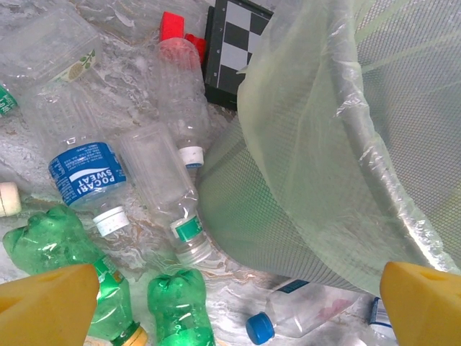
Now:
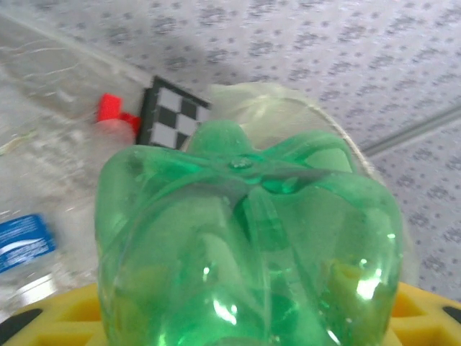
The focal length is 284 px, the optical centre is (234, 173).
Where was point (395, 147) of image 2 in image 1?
out of view
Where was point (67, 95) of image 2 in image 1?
[126, 19]
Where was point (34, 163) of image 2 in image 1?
[100, 94]
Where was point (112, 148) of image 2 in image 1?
[176, 73]
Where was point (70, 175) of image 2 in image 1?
[135, 106]
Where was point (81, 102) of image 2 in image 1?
[141, 26]
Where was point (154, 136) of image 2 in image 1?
[220, 58]
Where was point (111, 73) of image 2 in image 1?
out of view
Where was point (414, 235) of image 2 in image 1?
out of view
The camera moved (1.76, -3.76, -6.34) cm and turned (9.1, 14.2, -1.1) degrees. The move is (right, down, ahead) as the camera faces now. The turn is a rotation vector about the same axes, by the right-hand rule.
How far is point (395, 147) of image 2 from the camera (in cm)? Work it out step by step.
In image 1: out of view, so can't triangulate
Estimated depth ≈ 85.8 cm
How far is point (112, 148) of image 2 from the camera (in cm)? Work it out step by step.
In image 1: (176, 73)
Lens distortion: small
Corrected for the turn = (176, 73) rotated by (-9.1, -14.2, 1.1) degrees = (103, 114)
Disparity in y = 114 − 148 = -34 px
Pixels from centre = 114 − 173 = -59 px
Depth = (focal length × move down − pixels from centre × move ahead) / disparity = (284 × (-3.76) − (-59) × (-6.34)) / (-34) = (-1067.84 − 374.06) / (-34) = -1441.9 / (-34) = 42.4 cm
